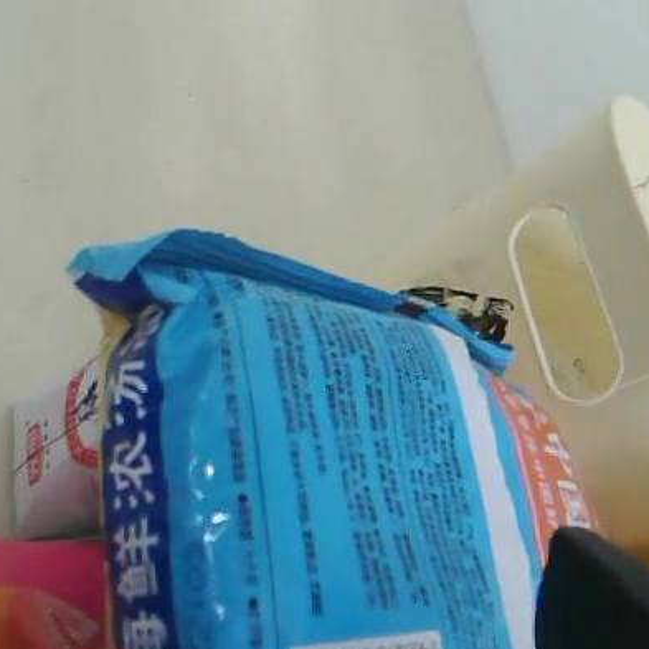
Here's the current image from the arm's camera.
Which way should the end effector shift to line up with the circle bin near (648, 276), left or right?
That's right.

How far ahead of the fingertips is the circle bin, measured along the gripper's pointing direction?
Looks like 17 cm.

